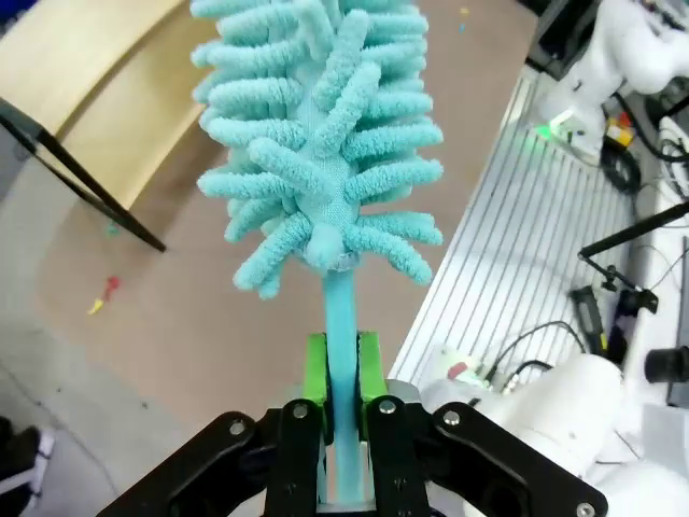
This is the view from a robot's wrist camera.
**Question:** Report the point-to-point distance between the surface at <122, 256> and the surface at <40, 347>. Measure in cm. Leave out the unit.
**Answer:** 115.0

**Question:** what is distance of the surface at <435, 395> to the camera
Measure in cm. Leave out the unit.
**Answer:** 66.6

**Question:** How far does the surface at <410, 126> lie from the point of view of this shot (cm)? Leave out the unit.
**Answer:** 11.4

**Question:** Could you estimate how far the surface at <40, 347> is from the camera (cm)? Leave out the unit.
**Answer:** 121.5

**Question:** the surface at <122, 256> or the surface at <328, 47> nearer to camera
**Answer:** surface at <328, 47>

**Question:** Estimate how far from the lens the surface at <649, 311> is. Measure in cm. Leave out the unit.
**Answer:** 71.4

